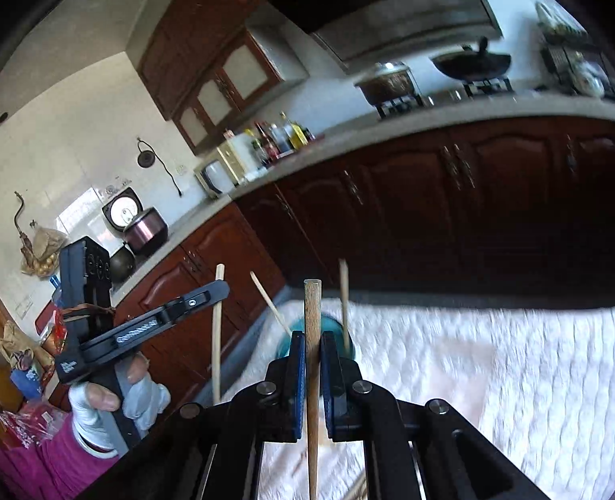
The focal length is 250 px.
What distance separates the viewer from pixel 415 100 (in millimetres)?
822

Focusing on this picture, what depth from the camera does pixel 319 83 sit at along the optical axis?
1219 millimetres

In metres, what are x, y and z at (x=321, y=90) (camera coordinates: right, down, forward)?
(0.080, -0.951, 1.245)

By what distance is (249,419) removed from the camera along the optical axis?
0.057m

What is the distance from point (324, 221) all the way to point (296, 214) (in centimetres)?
15.3

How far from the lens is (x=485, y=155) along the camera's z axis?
22.82 inches

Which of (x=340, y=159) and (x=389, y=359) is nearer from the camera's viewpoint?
(x=389, y=359)

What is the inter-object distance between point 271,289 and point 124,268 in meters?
0.934

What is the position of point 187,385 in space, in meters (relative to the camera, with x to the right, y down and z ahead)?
(-0.676, 0.732, 1.101)

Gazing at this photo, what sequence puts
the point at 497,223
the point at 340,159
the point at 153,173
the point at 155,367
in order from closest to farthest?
the point at 497,223 → the point at 340,159 → the point at 155,367 → the point at 153,173

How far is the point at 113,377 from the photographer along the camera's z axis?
127mm

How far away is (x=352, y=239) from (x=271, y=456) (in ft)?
3.139

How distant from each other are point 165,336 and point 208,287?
1143 mm

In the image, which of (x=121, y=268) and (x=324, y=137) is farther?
(x=324, y=137)

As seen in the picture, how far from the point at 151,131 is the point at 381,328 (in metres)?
2.034

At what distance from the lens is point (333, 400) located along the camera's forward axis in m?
0.064

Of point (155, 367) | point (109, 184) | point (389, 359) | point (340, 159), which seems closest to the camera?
point (389, 359)

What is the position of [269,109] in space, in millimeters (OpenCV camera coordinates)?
(-255, -980, 1500)

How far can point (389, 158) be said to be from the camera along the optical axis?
787 mm

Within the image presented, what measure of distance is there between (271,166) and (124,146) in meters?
1.195

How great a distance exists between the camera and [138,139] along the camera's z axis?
1.412 meters

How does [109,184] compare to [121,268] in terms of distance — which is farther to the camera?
[109,184]

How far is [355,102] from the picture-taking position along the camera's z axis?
120.0 cm
